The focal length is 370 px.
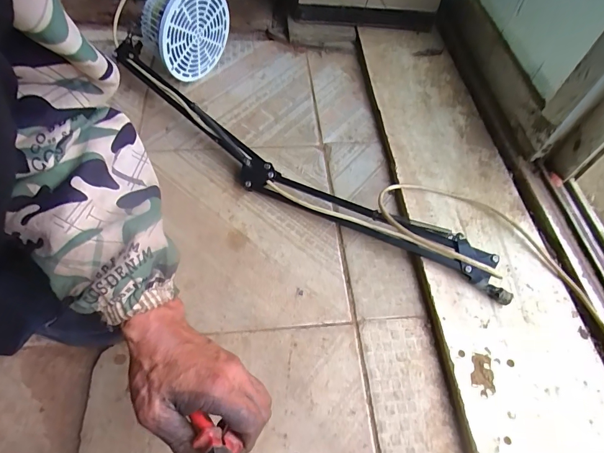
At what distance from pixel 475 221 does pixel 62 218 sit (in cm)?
48.9

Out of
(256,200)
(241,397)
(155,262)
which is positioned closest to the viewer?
(241,397)

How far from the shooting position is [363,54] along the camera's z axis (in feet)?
2.03

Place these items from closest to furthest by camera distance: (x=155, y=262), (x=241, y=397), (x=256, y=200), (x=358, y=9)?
(x=241, y=397) < (x=155, y=262) < (x=256, y=200) < (x=358, y=9)

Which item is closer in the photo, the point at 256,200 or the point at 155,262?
the point at 155,262

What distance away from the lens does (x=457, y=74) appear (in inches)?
25.70

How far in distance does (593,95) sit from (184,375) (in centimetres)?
55.9

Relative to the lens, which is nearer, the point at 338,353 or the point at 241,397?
the point at 241,397

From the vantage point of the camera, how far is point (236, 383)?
30.1 cm

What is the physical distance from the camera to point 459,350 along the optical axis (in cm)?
42.2

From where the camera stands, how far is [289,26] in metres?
0.67

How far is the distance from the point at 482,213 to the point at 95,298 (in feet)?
1.59

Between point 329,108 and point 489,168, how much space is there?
0.887ft

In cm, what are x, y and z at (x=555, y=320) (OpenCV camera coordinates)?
(31.1, 11.5, 44.8)

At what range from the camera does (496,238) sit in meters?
0.50

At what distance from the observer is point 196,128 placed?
0.57 m

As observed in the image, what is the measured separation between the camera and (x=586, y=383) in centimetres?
41.1

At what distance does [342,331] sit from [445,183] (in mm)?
269

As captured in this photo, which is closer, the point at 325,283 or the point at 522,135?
the point at 325,283

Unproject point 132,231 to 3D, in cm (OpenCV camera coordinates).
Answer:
(-14.4, 0.4, 31.0)

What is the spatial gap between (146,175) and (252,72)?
0.38 m

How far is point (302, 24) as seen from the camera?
25.59 inches

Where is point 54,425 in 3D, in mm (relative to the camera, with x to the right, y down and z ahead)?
(-254, 204, 374)
